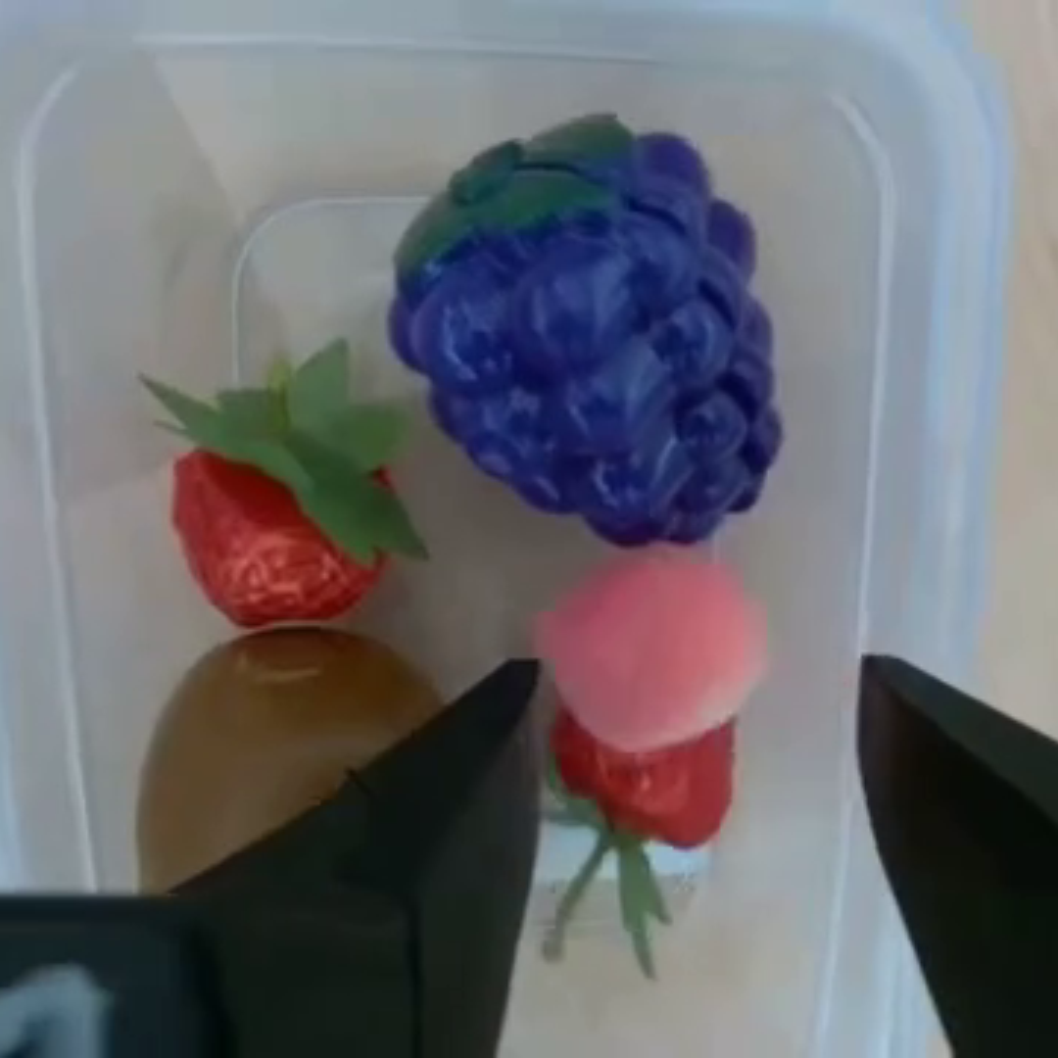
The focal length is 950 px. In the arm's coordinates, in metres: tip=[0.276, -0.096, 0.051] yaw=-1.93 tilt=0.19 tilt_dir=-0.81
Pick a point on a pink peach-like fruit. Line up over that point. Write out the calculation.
Pink peach-like fruit: pixel (650, 636)
Where the gripper would land: (678, 658)
Offset right in the image ~ -0.003 m
Offset up in the image ~ 0.002 m
Image right, in the arm's axes = (cos(yaw), sin(yaw)) = (cos(-1.93), sin(-1.93)) = (-0.352, -0.936)
Image up, in the arm's axes = (-sin(yaw), cos(yaw)) = (0.936, -0.352)
Move = offset right * image right + offset up * image up = -0.003 * (-0.352, -0.936) + 0.002 * (0.936, -0.352) = (0.003, 0.002) m
New position = tip + move = (0.276, -0.096) + (0.003, 0.002) = (0.279, -0.094) m
Length of the move = sqrt(0.003**2 + 0.002**2) = 0.004 m
Lined up before the move (within 0.02 m)? 0.004 < 0.02, so yes
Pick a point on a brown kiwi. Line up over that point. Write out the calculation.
Brown kiwi: pixel (298, 700)
Where the gripper would land: (678, 658)
Offset right in the image ~ -0.050 m
Offset up in the image ~ -0.008 m
Image right, in the arm's axes = (cos(yaw), sin(yaw)) = (cos(-1.93), sin(-1.93)) = (-0.352, -0.936)
Image up, in the arm's axes = (-sin(yaw), cos(yaw)) = (0.936, -0.352)
Move = offset right * image right + offset up * image up = -0.050 * (-0.352, -0.936) + (-0.008) * (0.936, -0.352) = (0.010, 0.050) m
New position = tip + move = (0.276, -0.096) + (0.010, 0.050) = (0.286, -0.046) m
Length of the move = sqrt(0.010**2 + 0.050**2) = 0.051 m
Lined up before the move (within 0.02 m)? 0.051 >= 0.02, so no
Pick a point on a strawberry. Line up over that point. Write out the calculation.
Strawberry: pixel (292, 524)
Where the gripper would land: (678, 658)
Offset right in the image ~ -0.051 m
Offset up in the image ~ 0.015 m
Image right, in the arm's axes = (cos(yaw), sin(yaw)) = (cos(-1.93), sin(-1.93)) = (-0.352, -0.936)
Image up, in the arm's axes = (-sin(yaw), cos(yaw)) = (0.936, -0.352)
Move = offset right * image right + offset up * image up = -0.051 * (-0.352, -0.936) + 0.015 * (0.936, -0.352) = (0.032, 0.042) m
New position = tip + move = (0.276, -0.096) + (0.032, 0.042) = (0.308, -0.054) m
Length of the move = sqrt(0.032**2 + 0.042**2) = 0.053 m
Lined up before the move (within 0.02 m)? 0.053 >= 0.02, so no
